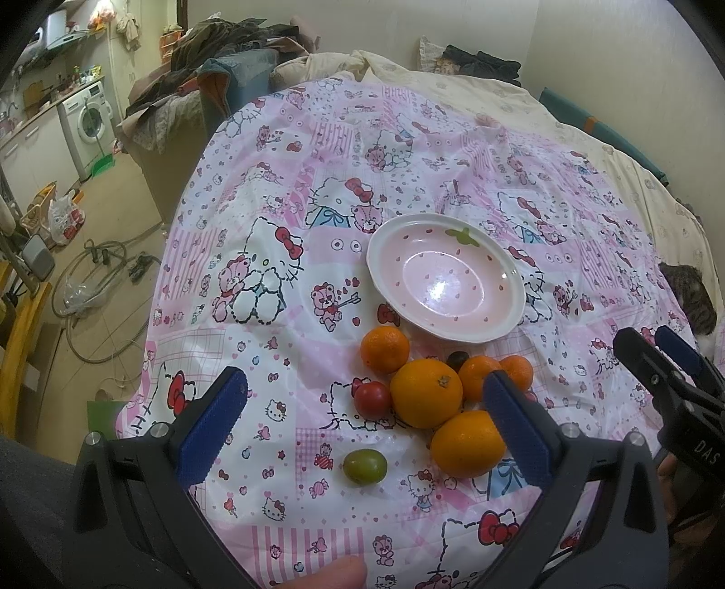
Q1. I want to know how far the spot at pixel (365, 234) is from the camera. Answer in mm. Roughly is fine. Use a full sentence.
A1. The camera is separated from the spot at pixel (365, 234) by 345 mm.

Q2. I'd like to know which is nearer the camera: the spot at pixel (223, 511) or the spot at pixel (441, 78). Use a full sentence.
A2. When the spot at pixel (223, 511) and the spot at pixel (441, 78) are compared by distance to the camera, the closer is the spot at pixel (223, 511).

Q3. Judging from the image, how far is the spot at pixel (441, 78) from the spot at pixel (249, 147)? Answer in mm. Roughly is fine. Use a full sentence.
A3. Measured in 3D, the distance from the spot at pixel (441, 78) to the spot at pixel (249, 147) is 1144 mm.

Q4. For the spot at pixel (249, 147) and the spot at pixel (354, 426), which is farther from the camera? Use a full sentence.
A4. Seen from the camera, of the spot at pixel (249, 147) and the spot at pixel (354, 426) the further one is the spot at pixel (249, 147).

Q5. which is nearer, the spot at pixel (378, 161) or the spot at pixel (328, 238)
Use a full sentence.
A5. Of the spot at pixel (328, 238) and the spot at pixel (378, 161), the one nearer the lens is the spot at pixel (328, 238).

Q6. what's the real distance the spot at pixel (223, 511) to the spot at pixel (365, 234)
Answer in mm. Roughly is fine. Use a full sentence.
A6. The Euclidean distance from the spot at pixel (223, 511) to the spot at pixel (365, 234) measures 331 mm.

